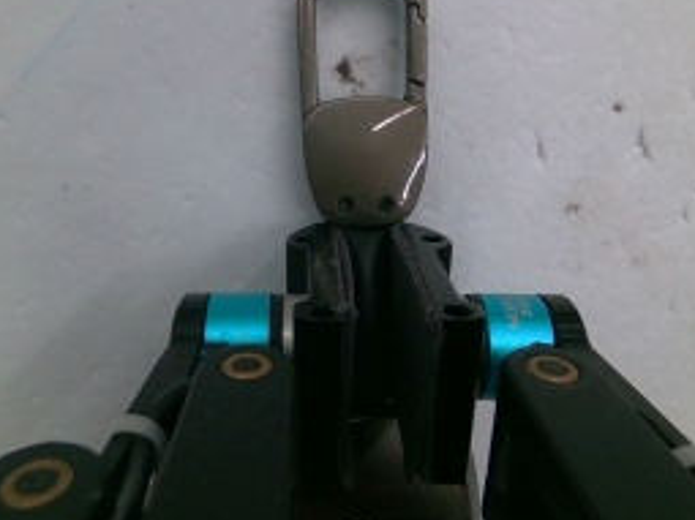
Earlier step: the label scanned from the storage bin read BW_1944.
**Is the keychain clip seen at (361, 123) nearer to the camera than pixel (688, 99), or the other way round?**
keychain clip seen at (361, 123)

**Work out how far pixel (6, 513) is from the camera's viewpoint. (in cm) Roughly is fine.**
5

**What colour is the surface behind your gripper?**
The surface is a whitish grey.

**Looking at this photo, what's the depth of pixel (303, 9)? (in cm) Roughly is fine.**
10

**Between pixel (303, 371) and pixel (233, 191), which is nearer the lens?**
pixel (303, 371)

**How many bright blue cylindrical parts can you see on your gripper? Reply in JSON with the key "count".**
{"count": 2}

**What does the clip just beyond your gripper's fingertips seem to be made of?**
It seems to be made of shiny metal.

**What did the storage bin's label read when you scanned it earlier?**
It read BW_1944.

